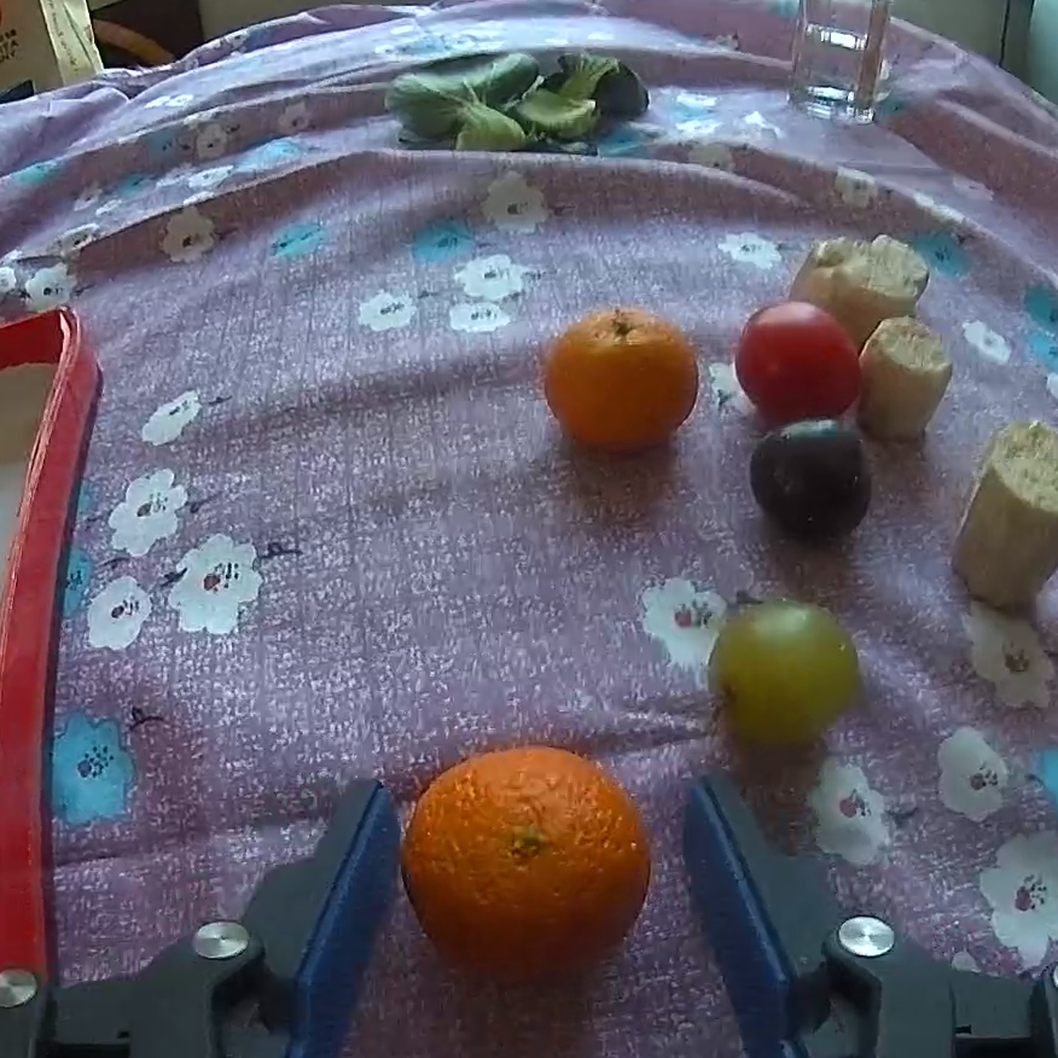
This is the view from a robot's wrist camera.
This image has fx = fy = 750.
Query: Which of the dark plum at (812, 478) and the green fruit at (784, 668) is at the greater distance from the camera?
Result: It would be the dark plum.
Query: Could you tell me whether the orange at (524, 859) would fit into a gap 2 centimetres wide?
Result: no
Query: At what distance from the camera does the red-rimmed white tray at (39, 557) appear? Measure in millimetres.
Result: It's about 138 millimetres away.
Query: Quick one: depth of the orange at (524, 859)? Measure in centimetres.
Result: Roughly 9.6 centimetres from the viewpoint.
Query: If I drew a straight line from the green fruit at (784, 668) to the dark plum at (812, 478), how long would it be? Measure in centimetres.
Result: About 4.9 centimetres, straight-line.
